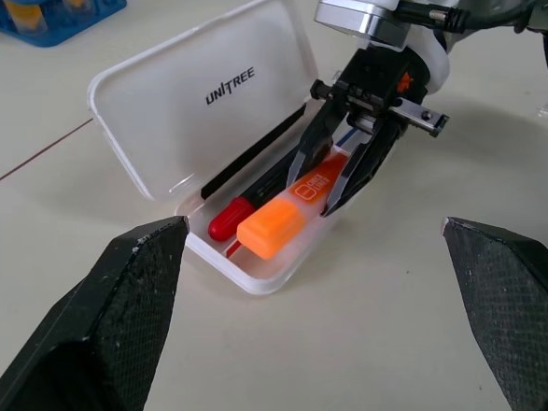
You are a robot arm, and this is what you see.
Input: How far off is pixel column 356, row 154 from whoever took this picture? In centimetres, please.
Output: Roughly 23.7cm.
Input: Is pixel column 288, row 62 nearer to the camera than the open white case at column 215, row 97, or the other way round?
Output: The open white case at column 215, row 97, I think.
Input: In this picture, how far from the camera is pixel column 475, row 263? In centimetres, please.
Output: Approximately 8.5cm.
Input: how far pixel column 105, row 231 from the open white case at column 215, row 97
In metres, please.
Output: roughly 0.120m
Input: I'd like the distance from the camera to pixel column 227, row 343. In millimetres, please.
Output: Depth: 213mm.
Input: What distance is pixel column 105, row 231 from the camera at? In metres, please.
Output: It's roughly 0.253m from the lens.
